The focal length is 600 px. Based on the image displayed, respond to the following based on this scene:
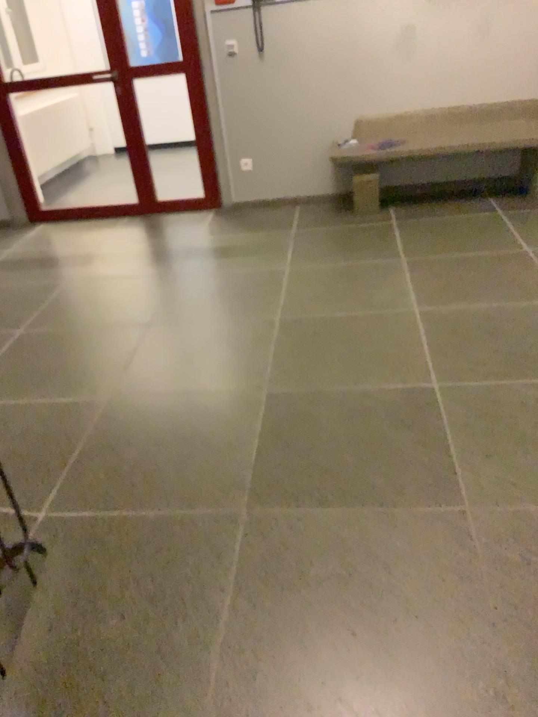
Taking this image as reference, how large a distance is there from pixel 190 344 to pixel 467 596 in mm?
1766

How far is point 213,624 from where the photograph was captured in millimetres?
1575

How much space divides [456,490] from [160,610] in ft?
3.16

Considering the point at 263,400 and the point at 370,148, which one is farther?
the point at 370,148

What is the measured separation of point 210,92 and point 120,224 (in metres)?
1.22

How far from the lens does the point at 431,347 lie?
2648 millimetres

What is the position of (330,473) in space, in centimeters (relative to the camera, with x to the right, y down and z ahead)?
(21, 41, 203)

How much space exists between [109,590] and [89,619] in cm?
9

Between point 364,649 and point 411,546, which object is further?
point 411,546

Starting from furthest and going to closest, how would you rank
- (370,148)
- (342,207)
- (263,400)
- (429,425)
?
(342,207)
(370,148)
(263,400)
(429,425)

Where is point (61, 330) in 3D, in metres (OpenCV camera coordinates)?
(-1.11, -0.11, 3.24)

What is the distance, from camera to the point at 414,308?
9.84ft

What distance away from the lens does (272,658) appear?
4.83 ft

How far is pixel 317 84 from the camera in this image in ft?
14.2

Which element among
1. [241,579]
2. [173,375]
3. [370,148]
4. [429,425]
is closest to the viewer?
[241,579]

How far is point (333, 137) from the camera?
4.50 metres

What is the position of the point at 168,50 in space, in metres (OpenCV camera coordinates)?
(-0.75, -2.27, 4.54)

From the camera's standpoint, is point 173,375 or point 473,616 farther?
point 173,375

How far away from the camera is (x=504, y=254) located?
3447 mm

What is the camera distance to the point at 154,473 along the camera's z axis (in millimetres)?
2141

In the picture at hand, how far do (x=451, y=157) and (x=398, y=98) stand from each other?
24.6 inches

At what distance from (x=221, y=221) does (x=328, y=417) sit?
8.77ft

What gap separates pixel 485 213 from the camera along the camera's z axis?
4090 millimetres
